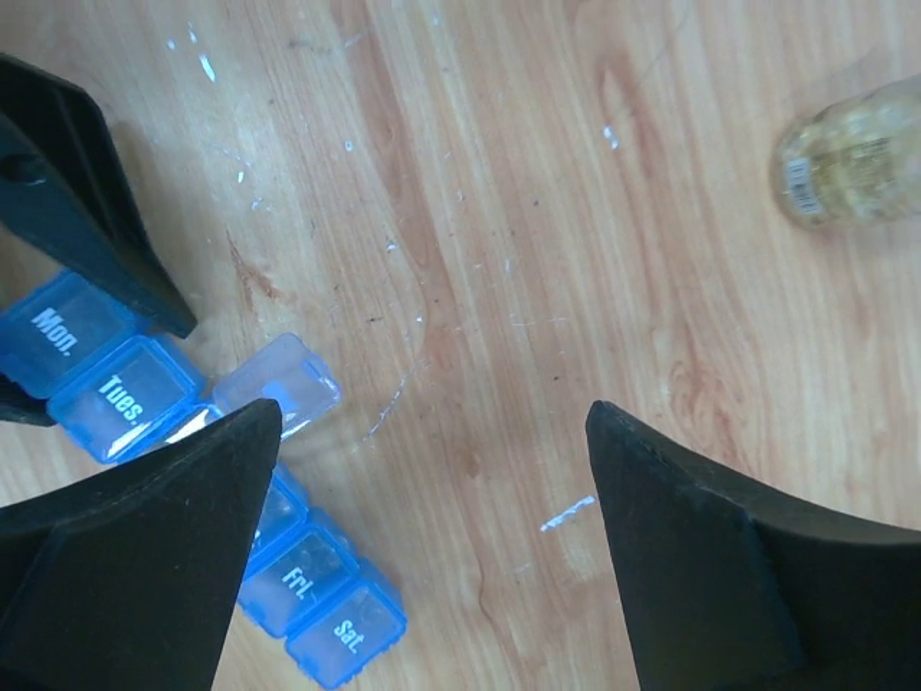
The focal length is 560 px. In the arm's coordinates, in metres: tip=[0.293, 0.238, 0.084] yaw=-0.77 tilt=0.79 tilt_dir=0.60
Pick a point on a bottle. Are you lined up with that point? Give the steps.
Bottle: at (845, 166)
Spot straight below the gripper: (403, 375)
Error right in the picture ≈ 0.158 m
Error up in the picture ≈ 0.080 m
Picture right, in the arm's axes = (cos(yaw), sin(yaw)) = (cos(-0.77), sin(-0.77)) = (0.718, -0.696)
Picture up, in the arm's axes = (-sin(yaw), cos(yaw)) = (0.696, 0.718)
Move = error right · picture right + error up · picture up = 0.158 · (0.718, -0.696) + 0.080 · (0.696, 0.718) = (0.169, -0.053) m
New position = tip + move = (0.293, 0.238) + (0.169, -0.053) = (0.462, 0.185) m
Length of the move = √(0.169² + (-0.053)²) = 0.177 m
Lined up (within 0.02 m)? 0.177 ≥ 0.02, so no
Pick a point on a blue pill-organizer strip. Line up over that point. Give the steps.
Blue pill-organizer strip: at (123, 389)
Spot straight below the gripper: (403, 375)
Error right in the picture ≈ -0.093 m
Error up in the picture ≈ 0.001 m
Picture right, in the arm's axes = (cos(yaw), sin(yaw)) = (cos(-0.77), sin(-0.77)) = (0.718, -0.696)
Picture up, in the arm's axes = (-sin(yaw), cos(yaw)) = (0.696, 0.718)
Move = error right · picture right + error up · picture up = -0.093 · (0.718, -0.696) + 0.001 · (0.696, 0.718) = (-0.066, 0.065) m
New position = tip + move = (0.293, 0.238) + (-0.066, 0.065) = (0.227, 0.303) m
Length of the move = √((-0.066)² + 0.065²) = 0.093 m
Lined up before the move (within 0.02 m)? 0.093 ≥ 0.02, so no
